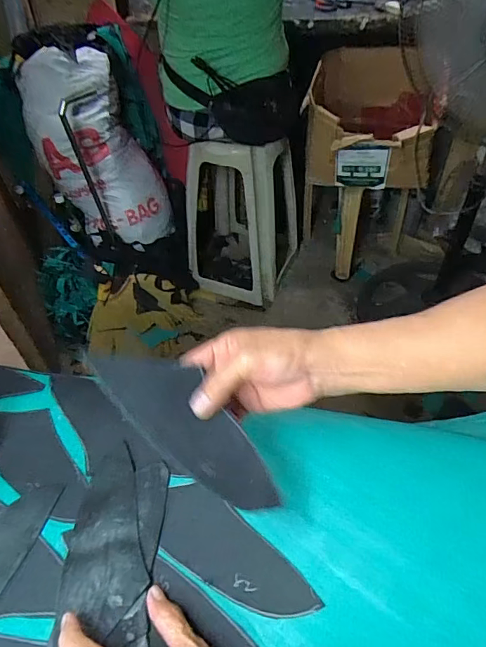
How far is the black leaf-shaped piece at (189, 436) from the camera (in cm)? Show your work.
Endpoints: (128, 356), (266, 509)
Physical size ≈ 16.3 cm
Apparent size = √((266 - 128)² + (509 - 356)²) = 206 px
Focal length ≈ 450 px
Distance = focal length × physical size / apparent size = 450 × 16.3 / 206 = 35.6 cm
